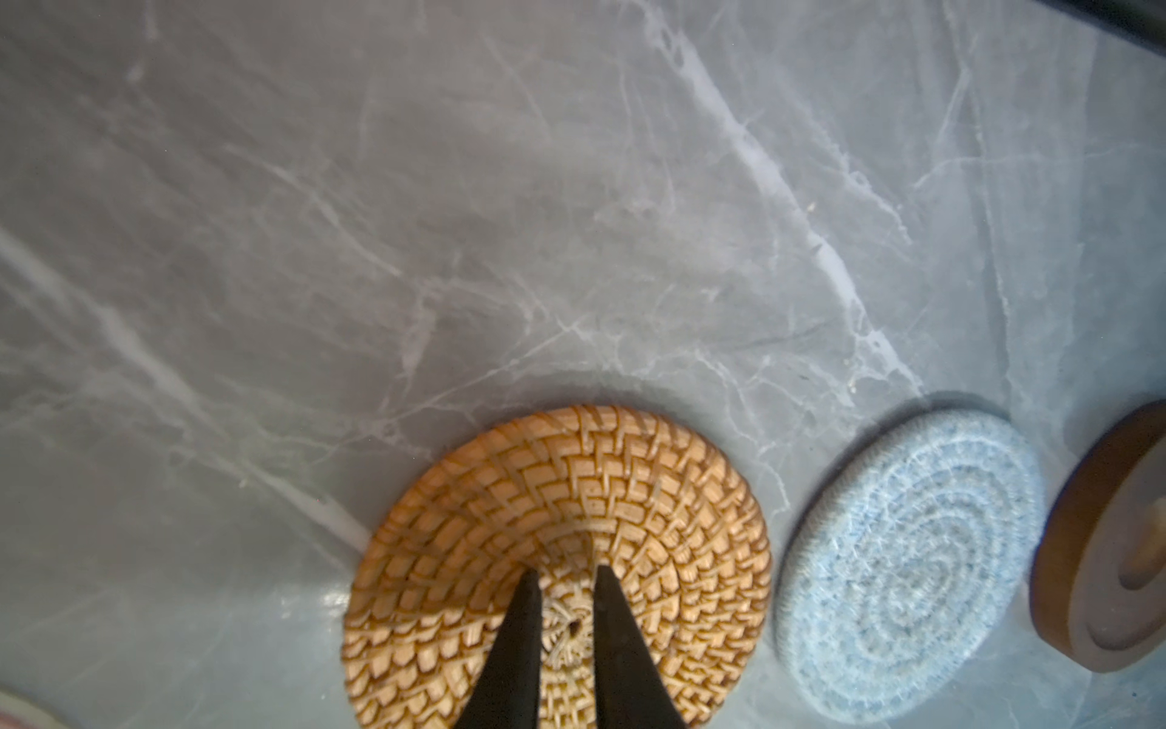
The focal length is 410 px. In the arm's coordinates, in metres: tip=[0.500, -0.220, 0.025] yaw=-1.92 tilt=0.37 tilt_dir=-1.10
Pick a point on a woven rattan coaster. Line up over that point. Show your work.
Woven rattan coaster: at (577, 489)
Where the gripper would land: (560, 581)
Error right in the image ~ 0.004 m
Error up in the image ~ 0.022 m
Image right, in the arm's axes = (cos(yaw), sin(yaw)) = (cos(-1.92), sin(-1.92)) = (-0.342, -0.940)
Image up, in the arm's axes = (-sin(yaw), cos(yaw)) = (0.940, -0.342)
Move = error right * image right + error up * image up = 0.004 * (-0.342, -0.940) + 0.022 * (0.940, -0.342) = (0.019, -0.011) m
New position = tip + move = (0.500, -0.220) + (0.019, -0.011) = (0.519, -0.231) m
Distance to move = sqrt(0.019**2 + (-0.011)**2) = 0.022 m
Lined up to begin with (within 0.02 m)? 0.022 >= 0.02, so no
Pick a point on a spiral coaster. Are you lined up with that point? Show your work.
Spiral coaster: at (908, 555)
Where the gripper would land: (560, 581)
Error right in the image ~ 0.115 m
Error up in the image ~ -0.015 m (as if seen from straight overhead; perspective puts the point's pixel above the landing spot)
Image right, in the arm's axes = (cos(yaw), sin(yaw)) = (cos(-1.92), sin(-1.92)) = (-0.342, -0.940)
Image up, in the arm's axes = (-sin(yaw), cos(yaw)) = (0.940, -0.342)
Move = error right * image right + error up * image up = 0.115 * (-0.342, -0.940) + (-0.015) * (0.940, -0.342) = (-0.053, -0.103) m
New position = tip + move = (0.500, -0.220) + (-0.053, -0.103) = (0.447, -0.323) m
Distance to move = sqrt((-0.053)**2 + (-0.103)**2) = 0.116 m
Lined up (within 0.02 m)? 0.116 >= 0.02, so no
